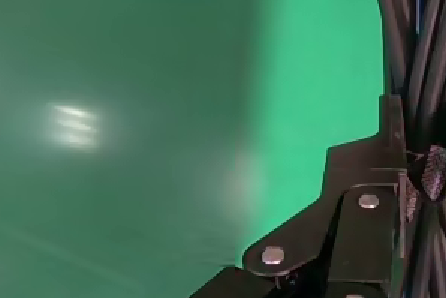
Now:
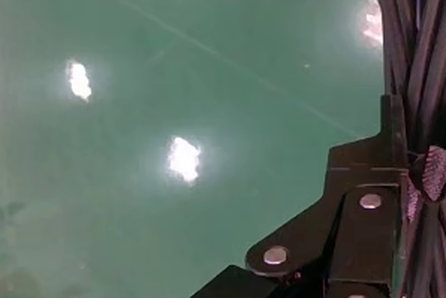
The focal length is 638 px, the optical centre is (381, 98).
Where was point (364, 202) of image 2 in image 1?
on the gripper
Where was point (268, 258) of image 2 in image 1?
on the gripper
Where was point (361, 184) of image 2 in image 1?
on the gripper
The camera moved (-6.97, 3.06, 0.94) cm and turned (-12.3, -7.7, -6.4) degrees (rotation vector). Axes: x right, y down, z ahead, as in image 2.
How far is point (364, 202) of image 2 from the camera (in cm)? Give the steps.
Match in image 1: it moves with the camera, so can't triangulate
Depth: about 11.7 cm
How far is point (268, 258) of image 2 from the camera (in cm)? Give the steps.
Match in image 1: it moves with the camera, so can't triangulate
Depth: about 10.4 cm
